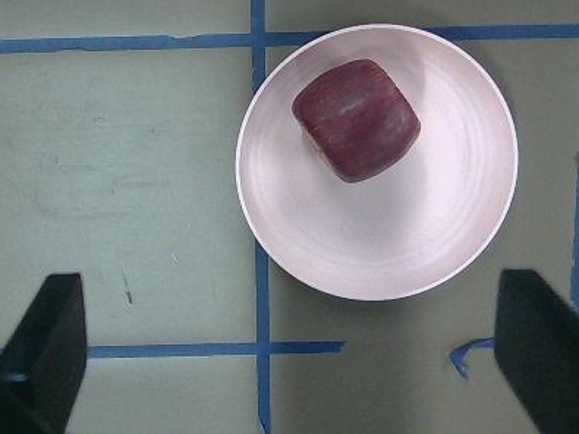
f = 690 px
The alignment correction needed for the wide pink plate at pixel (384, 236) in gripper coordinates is 3.5 inches right and 4.5 inches down.
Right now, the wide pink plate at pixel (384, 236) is 14.3 inches from the gripper tips.
